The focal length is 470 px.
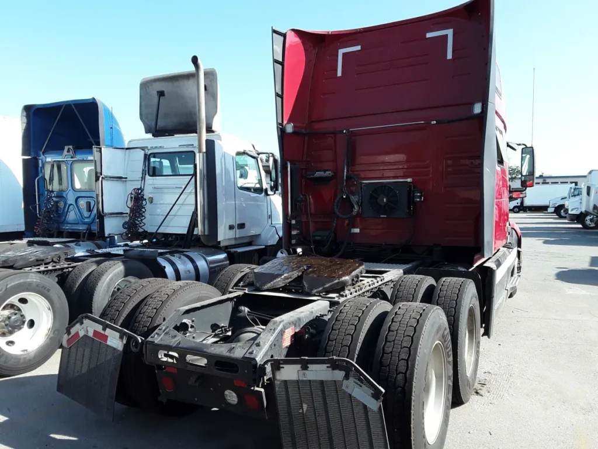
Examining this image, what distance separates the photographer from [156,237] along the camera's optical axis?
26.0 feet

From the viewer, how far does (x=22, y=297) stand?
454 centimetres

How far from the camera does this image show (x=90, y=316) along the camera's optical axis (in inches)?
120

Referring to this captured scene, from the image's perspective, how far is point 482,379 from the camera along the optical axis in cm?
450

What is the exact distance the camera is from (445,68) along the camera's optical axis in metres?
5.30

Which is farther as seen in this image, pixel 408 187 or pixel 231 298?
pixel 408 187

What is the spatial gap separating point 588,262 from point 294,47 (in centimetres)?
1069

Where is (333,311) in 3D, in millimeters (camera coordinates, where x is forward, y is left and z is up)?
(3119, -232, -578)

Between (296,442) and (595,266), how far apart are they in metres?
11.9

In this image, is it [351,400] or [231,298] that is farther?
[231,298]

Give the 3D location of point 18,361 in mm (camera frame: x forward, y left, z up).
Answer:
(4465, 2674, -1302)

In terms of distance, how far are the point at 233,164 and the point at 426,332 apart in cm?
556

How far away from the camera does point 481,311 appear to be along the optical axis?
507cm

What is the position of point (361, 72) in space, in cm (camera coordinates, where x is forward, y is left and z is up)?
(578, -77, 187)

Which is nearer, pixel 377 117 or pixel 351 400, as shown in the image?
pixel 351 400

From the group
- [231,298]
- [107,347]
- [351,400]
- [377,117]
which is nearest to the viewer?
[351,400]

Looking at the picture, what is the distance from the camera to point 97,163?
7.52m

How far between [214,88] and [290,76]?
2401mm

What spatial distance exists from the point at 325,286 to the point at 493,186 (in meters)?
2.54

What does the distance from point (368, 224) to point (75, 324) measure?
3672mm

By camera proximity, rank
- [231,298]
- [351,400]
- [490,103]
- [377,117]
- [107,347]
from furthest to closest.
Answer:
[377,117] → [490,103] → [231,298] → [107,347] → [351,400]

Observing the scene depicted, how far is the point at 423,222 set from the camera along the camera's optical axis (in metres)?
5.57

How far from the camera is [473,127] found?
5.20 meters
